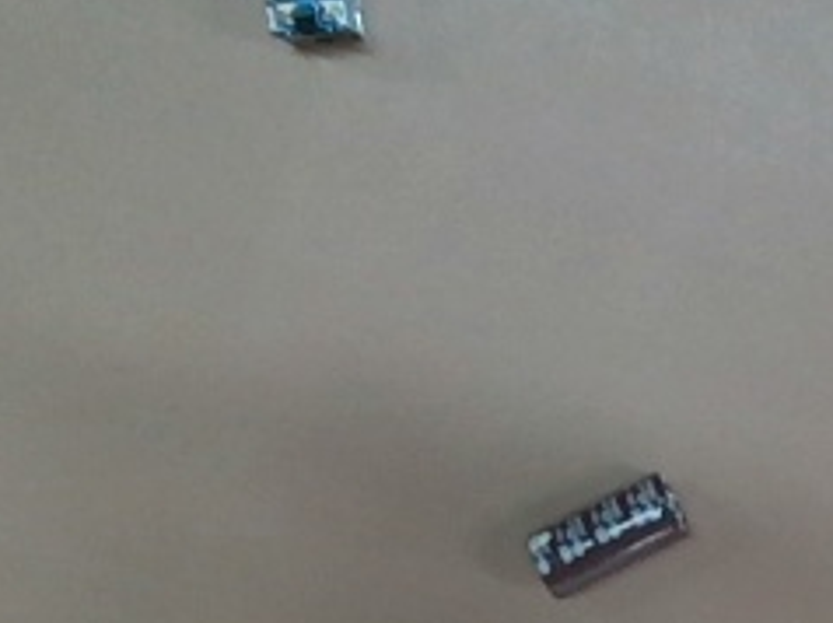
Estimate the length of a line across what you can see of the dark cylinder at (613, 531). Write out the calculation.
Physical size ≈ 6.4 cm
Edges: (538, 570), (678, 498)
Apparent size = √((678 − 538)² + (570 − 498)²) = 157 px
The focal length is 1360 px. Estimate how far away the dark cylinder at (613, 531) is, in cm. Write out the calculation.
Distance from the camera = focal length × physical size / apparent size = 1360 × 6.4 / 157 = 55.4 cm
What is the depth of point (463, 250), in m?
0.558
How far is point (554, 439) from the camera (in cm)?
57.0
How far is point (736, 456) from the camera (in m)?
0.568
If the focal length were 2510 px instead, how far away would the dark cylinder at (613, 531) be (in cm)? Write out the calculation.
Distance from the camera = focal length × physical size / apparent size = 2510 × 6.4 / 157 = 102.3 cm
